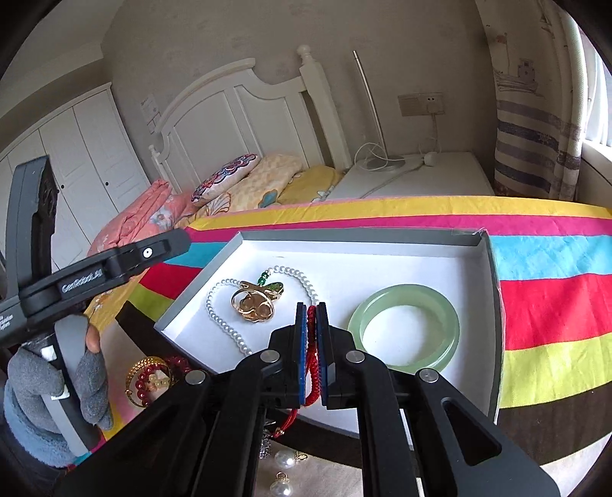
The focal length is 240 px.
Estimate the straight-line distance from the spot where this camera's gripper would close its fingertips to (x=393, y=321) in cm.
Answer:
7.4

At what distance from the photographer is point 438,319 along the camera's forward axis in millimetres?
142

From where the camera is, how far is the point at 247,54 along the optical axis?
800 mm

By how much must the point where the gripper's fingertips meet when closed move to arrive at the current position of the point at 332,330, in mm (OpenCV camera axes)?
(10, -2, -29)

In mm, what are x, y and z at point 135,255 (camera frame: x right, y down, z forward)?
(-101, 2, 112)

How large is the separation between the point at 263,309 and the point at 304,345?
0.425 ft

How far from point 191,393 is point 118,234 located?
3.772 ft

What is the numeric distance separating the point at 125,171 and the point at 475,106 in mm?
2573

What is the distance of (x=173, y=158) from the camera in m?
1.45

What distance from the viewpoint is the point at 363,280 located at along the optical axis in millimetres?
208

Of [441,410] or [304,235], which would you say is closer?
[441,410]

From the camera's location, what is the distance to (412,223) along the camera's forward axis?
25.5 centimetres

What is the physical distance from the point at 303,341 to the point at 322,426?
0.08 m

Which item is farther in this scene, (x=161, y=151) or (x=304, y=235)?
(x=161, y=151)

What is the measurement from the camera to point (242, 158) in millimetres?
982

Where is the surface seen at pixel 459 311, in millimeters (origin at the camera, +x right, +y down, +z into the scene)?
(114, 44, 146)

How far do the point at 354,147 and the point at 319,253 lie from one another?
84.1cm

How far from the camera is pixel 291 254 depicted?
0.895 ft

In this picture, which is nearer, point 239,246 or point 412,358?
point 412,358

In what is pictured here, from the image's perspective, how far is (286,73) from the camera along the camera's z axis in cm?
81.9

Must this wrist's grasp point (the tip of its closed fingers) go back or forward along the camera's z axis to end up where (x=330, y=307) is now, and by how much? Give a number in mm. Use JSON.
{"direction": "forward", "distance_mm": 68}

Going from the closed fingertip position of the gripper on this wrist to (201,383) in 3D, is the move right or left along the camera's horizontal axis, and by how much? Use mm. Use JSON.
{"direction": "left", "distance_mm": 35}

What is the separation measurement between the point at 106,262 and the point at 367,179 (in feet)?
2.54

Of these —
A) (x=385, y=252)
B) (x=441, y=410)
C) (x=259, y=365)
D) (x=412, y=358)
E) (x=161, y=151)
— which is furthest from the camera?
(x=161, y=151)

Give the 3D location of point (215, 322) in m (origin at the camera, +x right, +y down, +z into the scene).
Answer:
(-0.096, 0.073, 0.225)

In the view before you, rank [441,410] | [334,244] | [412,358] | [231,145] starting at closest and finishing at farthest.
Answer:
[441,410]
[412,358]
[334,244]
[231,145]

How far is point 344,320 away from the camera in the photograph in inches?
7.14
